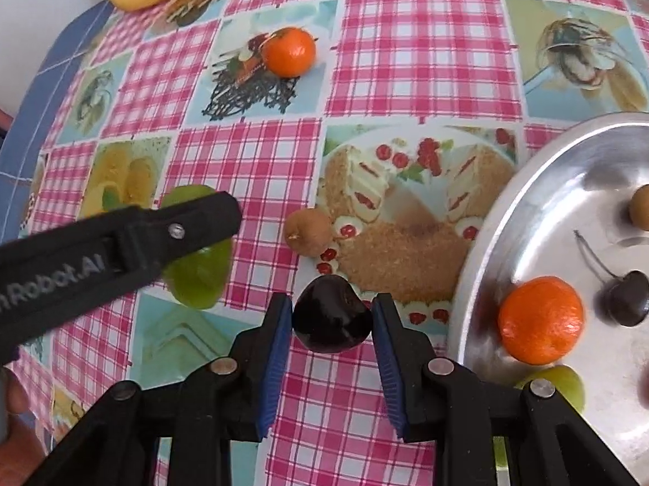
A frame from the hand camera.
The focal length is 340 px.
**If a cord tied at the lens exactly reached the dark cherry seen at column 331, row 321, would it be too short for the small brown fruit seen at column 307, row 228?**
yes

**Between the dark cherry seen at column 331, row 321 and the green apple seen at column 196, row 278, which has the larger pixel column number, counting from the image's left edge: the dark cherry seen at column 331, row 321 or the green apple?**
the dark cherry

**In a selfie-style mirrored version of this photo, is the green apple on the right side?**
yes

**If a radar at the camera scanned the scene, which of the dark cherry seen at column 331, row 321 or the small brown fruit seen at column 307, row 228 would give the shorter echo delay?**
the dark cherry

